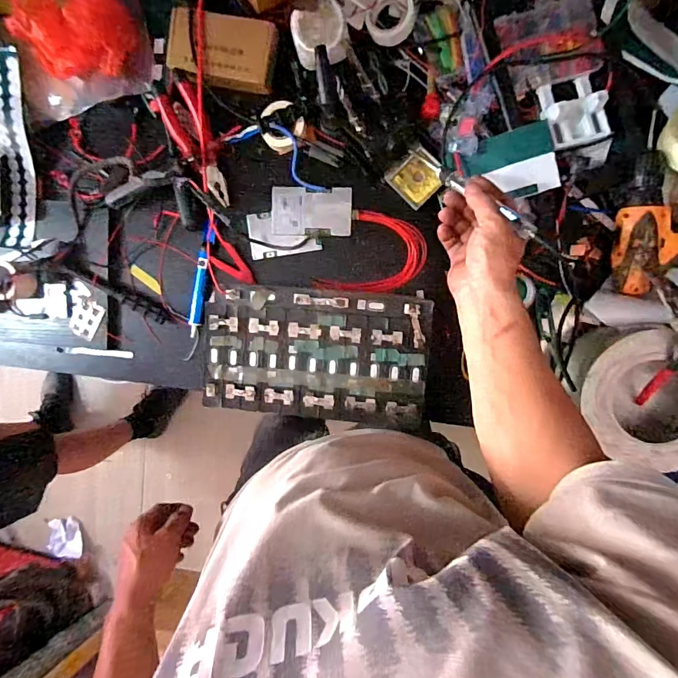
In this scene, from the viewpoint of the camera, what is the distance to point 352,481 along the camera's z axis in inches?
15.47

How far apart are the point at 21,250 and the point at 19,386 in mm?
1063

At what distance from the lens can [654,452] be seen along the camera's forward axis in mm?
598

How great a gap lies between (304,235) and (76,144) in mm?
392

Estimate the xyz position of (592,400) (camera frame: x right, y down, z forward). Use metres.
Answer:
(0.341, 0.084, 0.596)

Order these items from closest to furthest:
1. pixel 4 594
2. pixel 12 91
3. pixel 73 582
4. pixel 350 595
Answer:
pixel 350 595, pixel 12 91, pixel 4 594, pixel 73 582

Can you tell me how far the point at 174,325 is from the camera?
2.277 ft

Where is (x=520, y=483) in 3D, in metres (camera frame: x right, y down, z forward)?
(0.169, 0.135, 0.410)

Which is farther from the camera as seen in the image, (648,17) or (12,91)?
(12,91)

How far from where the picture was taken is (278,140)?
639 millimetres

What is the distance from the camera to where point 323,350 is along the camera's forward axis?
0.59 metres

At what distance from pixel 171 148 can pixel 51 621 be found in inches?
68.31

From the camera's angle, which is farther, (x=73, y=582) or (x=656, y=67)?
(x=73, y=582)

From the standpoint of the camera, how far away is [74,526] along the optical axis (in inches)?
61.64

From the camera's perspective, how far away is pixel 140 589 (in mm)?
500

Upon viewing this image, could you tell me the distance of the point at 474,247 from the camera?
47.3 cm

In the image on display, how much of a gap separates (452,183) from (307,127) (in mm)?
250

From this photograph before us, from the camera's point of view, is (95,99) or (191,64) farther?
(95,99)

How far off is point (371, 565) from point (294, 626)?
6.9 cm

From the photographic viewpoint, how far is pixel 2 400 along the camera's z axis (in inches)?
57.20

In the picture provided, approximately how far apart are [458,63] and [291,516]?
2.034ft

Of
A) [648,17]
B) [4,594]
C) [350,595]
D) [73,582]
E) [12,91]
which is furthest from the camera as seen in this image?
[73,582]

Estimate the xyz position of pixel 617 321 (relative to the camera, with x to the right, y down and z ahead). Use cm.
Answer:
(39.2, -2.4, 62.4)
